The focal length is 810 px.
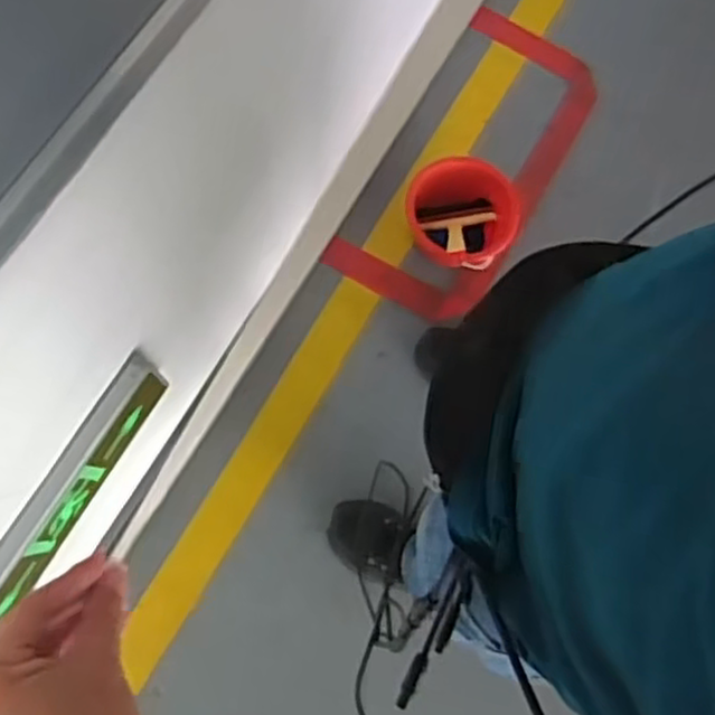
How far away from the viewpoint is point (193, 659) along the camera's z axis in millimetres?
1351

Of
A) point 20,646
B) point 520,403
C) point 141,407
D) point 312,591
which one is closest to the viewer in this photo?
point 20,646

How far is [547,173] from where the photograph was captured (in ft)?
6.104

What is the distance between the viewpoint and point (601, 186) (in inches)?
73.14

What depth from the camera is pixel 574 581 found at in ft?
1.411

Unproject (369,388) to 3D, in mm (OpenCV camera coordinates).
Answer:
(21, 52, 1524)

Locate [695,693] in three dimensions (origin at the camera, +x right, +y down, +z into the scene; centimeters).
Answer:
(11.9, 11.6, 30.9)

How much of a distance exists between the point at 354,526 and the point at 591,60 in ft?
3.707

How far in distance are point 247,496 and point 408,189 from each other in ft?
2.097

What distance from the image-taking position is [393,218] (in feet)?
5.144

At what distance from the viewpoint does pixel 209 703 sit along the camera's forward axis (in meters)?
1.318

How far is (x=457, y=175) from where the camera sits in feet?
4.945

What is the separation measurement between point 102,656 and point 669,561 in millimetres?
255

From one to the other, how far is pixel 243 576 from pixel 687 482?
1.173 meters

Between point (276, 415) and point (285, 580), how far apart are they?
285 millimetres

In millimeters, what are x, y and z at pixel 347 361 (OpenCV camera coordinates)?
(-20, 3, 1525)

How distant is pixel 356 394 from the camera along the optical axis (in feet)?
4.969

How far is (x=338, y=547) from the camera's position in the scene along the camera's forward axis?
141.2 cm

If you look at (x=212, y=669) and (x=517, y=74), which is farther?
(x=517, y=74)

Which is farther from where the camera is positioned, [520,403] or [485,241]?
[485,241]

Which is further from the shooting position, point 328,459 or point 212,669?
point 328,459

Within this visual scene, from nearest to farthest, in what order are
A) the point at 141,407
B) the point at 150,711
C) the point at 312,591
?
the point at 141,407 → the point at 150,711 → the point at 312,591

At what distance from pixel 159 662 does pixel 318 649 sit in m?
0.253
